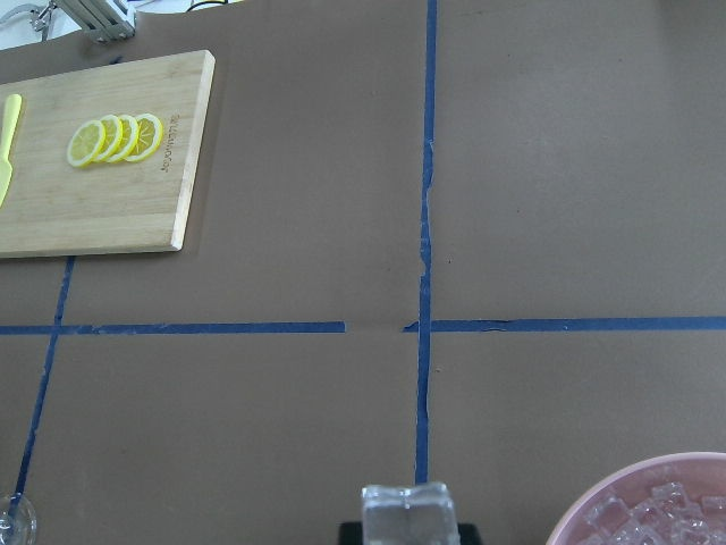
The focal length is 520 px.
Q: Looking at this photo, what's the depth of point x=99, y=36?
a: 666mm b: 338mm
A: a: 666mm
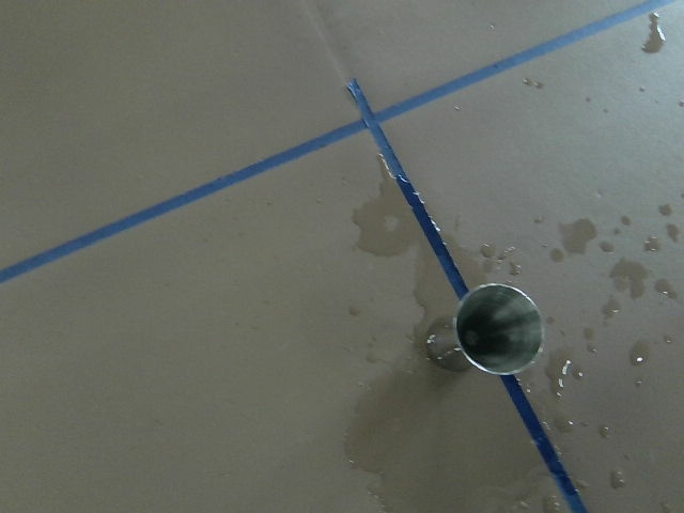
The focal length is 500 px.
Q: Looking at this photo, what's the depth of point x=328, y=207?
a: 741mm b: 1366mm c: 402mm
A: c: 402mm
